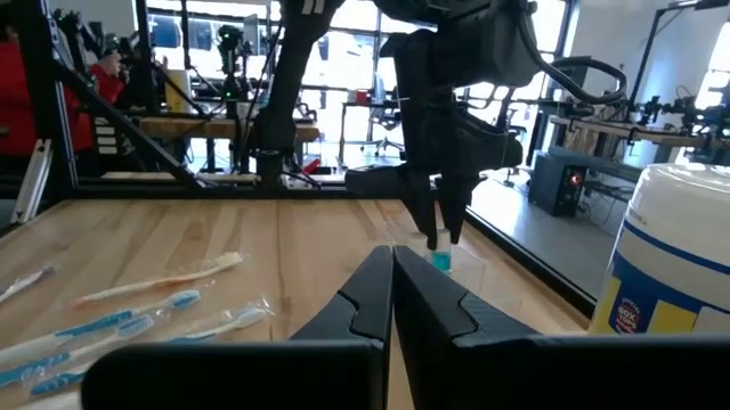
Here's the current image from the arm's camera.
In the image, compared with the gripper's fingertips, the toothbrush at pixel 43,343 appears lower.
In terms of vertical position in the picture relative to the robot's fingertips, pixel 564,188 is further up.
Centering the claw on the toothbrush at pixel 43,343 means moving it 286 mm left and 170 mm down.
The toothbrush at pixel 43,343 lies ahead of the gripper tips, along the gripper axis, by 156 mm.
